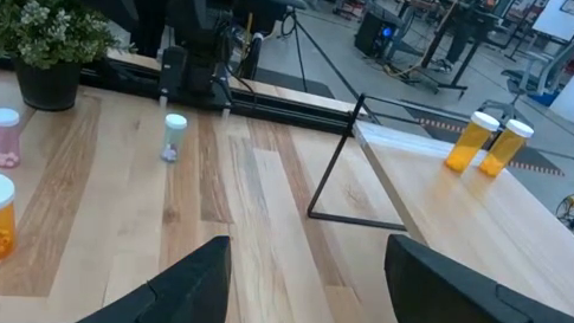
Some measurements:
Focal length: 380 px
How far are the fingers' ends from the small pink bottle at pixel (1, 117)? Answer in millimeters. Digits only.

410

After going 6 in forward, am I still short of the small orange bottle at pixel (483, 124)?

yep

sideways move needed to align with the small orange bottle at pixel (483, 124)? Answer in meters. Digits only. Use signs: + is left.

-0.198

